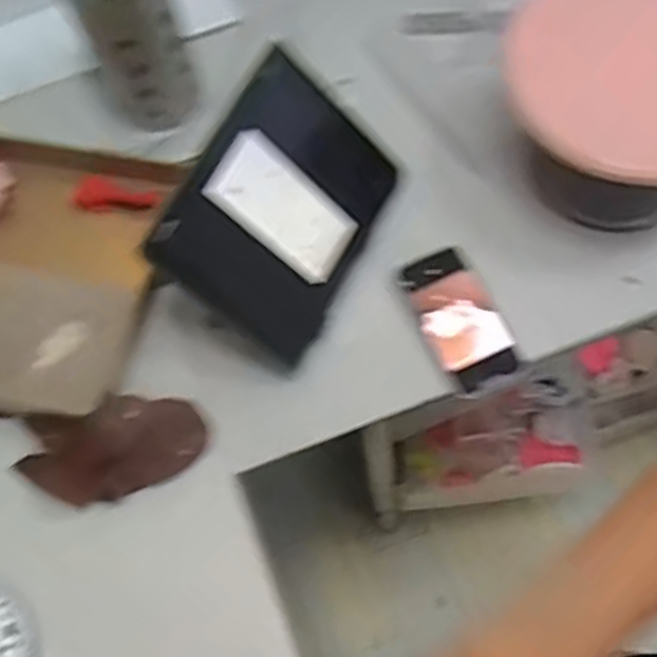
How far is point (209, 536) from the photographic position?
2.364 ft

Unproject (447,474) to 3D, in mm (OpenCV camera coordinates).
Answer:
(191, 237, 1244)

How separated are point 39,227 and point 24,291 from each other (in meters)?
0.065

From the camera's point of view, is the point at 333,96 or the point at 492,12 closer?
the point at 333,96

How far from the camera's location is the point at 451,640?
1.355 meters

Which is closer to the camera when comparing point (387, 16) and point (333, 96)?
point (333, 96)

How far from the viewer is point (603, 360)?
1.352m

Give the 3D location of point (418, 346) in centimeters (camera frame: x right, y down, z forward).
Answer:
(8.9, 2.2, 77.1)

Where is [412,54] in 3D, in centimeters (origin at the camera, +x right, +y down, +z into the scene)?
(10.0, -29.4, 97.2)

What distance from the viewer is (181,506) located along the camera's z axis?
73.0 centimetres

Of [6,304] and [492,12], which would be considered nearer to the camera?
[6,304]

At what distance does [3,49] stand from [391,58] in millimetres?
416

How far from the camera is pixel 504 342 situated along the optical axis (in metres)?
0.763

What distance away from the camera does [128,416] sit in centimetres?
74.0

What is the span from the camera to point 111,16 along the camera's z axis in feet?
2.716

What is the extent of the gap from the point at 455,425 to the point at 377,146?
1.693 feet

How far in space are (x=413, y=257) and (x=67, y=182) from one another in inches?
13.90

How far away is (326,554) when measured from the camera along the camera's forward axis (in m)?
1.400

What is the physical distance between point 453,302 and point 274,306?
0.564 feet

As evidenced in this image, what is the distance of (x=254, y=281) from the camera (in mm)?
754

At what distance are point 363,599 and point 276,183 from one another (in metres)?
0.875
